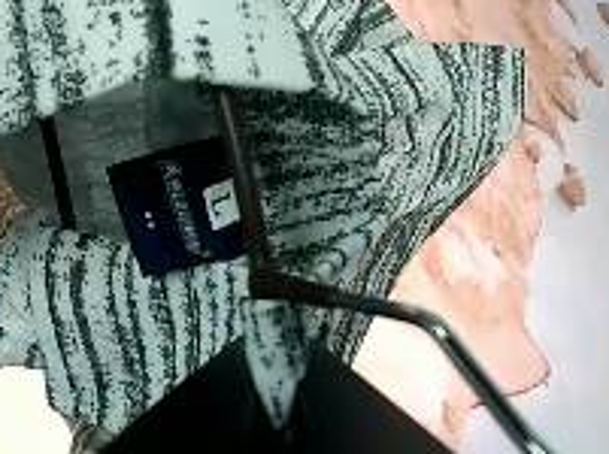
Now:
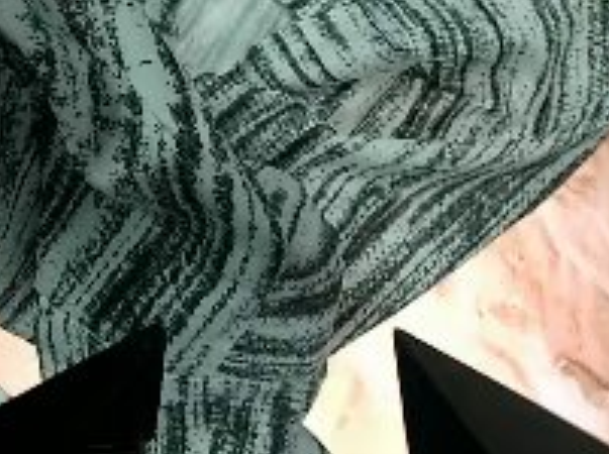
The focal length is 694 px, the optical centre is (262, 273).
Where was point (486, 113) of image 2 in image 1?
[404, 153]
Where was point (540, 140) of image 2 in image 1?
[448, 174]
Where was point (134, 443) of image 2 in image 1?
on the gripper
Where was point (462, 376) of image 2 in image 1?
on the gripper
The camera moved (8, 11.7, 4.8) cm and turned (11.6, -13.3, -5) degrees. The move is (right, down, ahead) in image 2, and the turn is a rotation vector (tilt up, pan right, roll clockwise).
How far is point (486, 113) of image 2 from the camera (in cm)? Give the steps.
Same point in image 1: (404, 153)
Lens distortion: small
Corrected for the turn = (404, 153) rotated by (-11.6, 13.3, 5) degrees = (585, 312)
Shift in y = 312 − 113 = 199 px
Pixels from centre = 312 − 273 = 39 px
Depth = (focal length × move down − pixels from centre × move ahead) / shift = (694 × 11.7 − 39 × 4.8) / 199 = (8119.8 − 187.2) / 199 = 7932.6 / 199 = 39.9 cm
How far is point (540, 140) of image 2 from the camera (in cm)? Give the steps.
Same point in image 1: (448, 174)
Lens distortion: small
Corrected for the turn = (448, 174) rotated by (-11.6, 13.3, 5) degrees = (637, 339)
Shift in y = 339 − 140 = 199 px
Pixels from centre = 339 − 273 = 66 px
Depth = (focal length × move down − pixels from centre × move ahead) / shift = (694 × 11.7 − 66 × 4.8) / 199 = (8119.8 − 316.8) / 199 = 7803 / 199 = 39.2 cm
